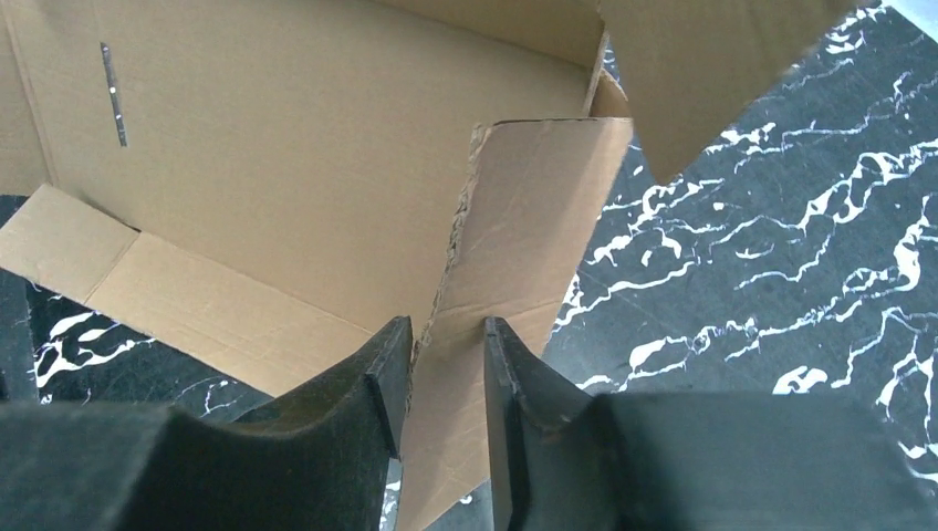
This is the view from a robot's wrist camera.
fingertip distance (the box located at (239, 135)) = 161 mm
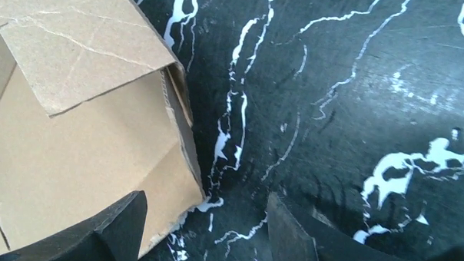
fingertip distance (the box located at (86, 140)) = 155 mm
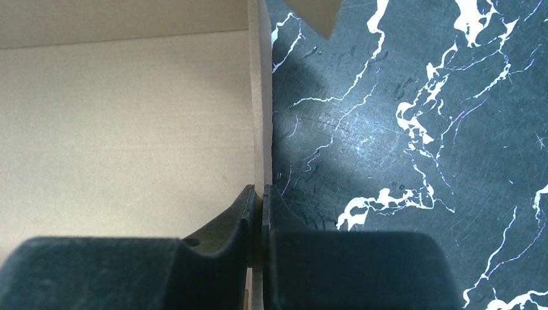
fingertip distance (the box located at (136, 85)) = 128 mm
